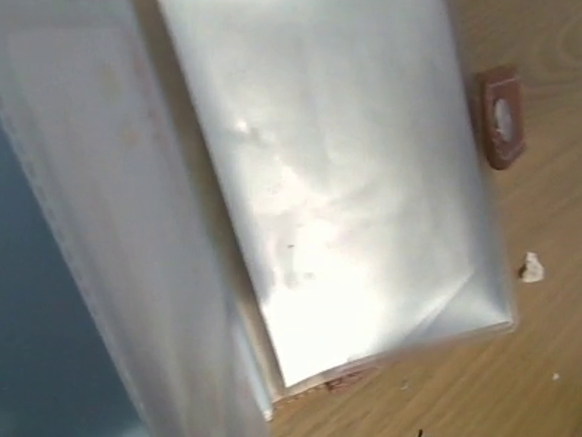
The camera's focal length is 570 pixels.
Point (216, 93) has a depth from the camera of 119 millimetres.
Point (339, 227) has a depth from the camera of 135 millimetres.
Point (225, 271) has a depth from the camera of 130 millimetres.
